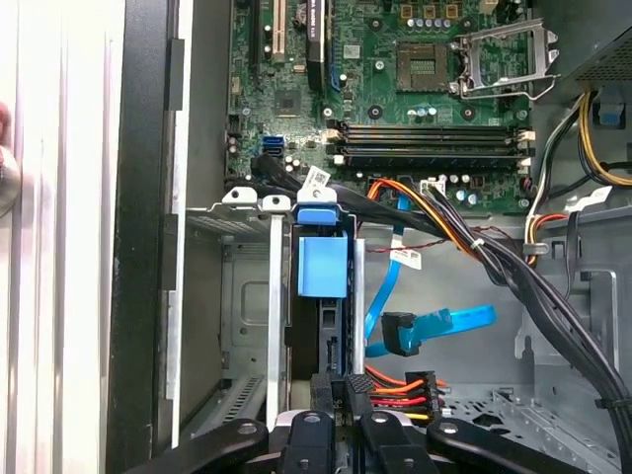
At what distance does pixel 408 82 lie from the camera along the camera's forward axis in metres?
0.32

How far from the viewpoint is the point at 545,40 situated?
0.29m

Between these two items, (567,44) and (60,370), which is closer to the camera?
(567,44)

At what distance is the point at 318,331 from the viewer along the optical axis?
0.576 feet

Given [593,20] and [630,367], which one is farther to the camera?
[593,20]

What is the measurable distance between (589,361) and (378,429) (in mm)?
151

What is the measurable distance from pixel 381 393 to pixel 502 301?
200 mm

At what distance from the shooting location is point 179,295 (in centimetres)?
16.3

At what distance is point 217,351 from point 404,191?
0.19 metres

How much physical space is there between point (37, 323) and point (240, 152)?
23.1cm

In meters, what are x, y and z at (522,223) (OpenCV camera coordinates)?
(0.170, -0.015, 0.316)

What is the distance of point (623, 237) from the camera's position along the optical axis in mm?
213

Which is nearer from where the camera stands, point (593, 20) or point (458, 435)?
point (458, 435)

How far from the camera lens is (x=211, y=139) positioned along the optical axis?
264 mm

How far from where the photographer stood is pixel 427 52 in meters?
0.32

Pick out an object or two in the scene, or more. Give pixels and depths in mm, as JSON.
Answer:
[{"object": "disk", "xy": [323, 269], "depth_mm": 171}]

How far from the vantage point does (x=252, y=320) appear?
1.066 ft

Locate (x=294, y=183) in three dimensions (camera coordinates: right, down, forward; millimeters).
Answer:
(-12, -37, 250)
